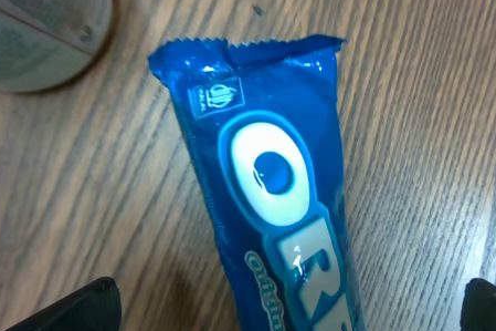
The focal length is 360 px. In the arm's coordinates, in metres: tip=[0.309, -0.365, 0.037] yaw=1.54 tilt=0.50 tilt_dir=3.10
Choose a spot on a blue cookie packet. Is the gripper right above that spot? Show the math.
Blue cookie packet: pixel (253, 91)
Going straight down, the gripper lands at: (281, 297)
Offset right in the image ≈ -0.009 m
Offset up in the image ≈ 0.057 m
Image right, in the arm's axes = (cos(yaw), sin(yaw)) = (cos(1.54), sin(1.54)) = (0.031, 1.000)
Image up, in the arm's axes = (-sin(yaw), cos(yaw)) = (-1.000, 0.031)
Move = offset right * image right + offset up * image up = -0.009 * (0.031, 1.000) + 0.057 * (-1.000, 0.031) = (-0.057, -0.007) m
Target = tip + move = (0.309, -0.365) + (-0.057, -0.007) = (0.252, -0.372) m
Length of the move = sqrt((-0.057)^2 + (-0.007)^2) = 0.057 m
Lined up (within 0.02 m)? 0.057 >= 0.02, so no
